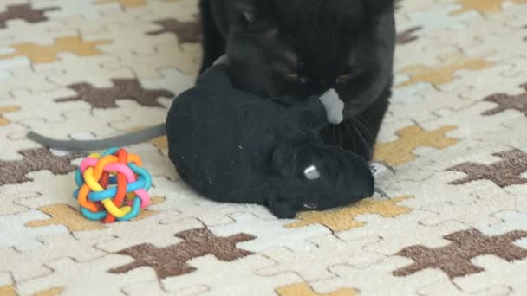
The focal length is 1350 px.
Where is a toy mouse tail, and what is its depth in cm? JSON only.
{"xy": [100, 143], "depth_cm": 115.5}
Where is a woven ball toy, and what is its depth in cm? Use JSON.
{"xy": [112, 186], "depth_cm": 102.9}
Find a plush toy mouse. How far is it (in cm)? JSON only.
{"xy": [261, 149], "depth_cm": 102.1}
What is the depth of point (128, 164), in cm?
102.9
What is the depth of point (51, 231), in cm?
100.6
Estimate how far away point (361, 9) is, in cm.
105.3
